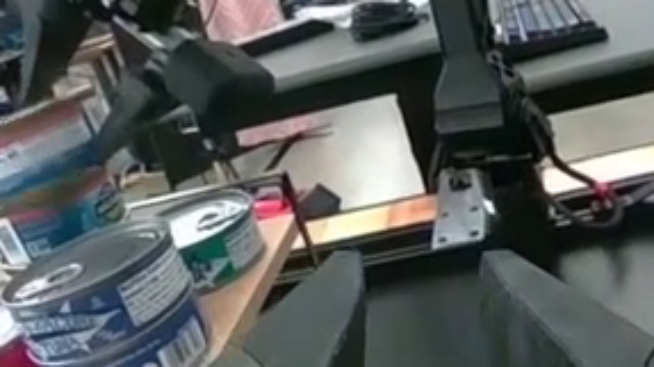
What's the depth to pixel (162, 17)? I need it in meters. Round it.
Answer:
Approximately 0.39 meters
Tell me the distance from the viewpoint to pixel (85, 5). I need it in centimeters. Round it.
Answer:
Approximately 38 centimeters
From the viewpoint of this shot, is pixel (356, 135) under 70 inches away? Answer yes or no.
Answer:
No
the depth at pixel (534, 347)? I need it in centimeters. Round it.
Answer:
Approximately 8 centimeters
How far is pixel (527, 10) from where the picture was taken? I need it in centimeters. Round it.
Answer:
Approximately 111 centimeters
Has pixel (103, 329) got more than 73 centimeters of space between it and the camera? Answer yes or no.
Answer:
No
